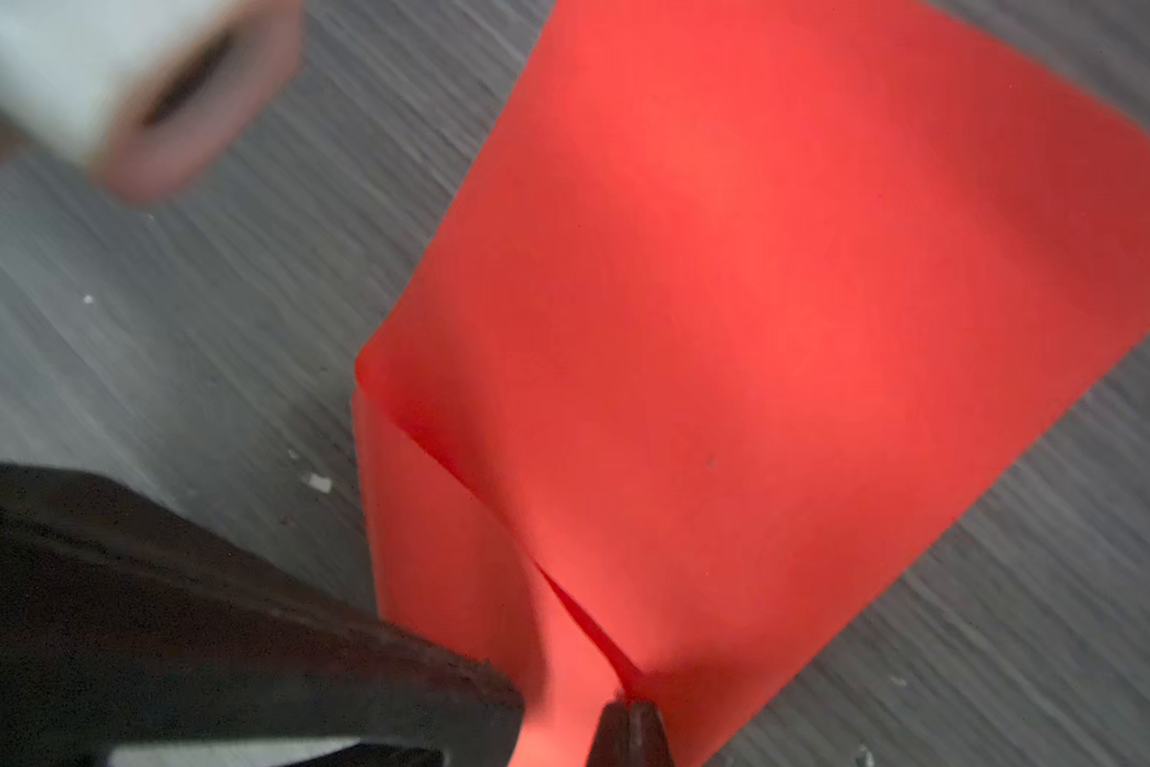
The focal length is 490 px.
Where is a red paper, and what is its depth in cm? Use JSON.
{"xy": [804, 245], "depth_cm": 7.8}
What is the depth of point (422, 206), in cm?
9.3
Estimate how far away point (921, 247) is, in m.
0.074
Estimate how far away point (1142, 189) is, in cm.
6.9
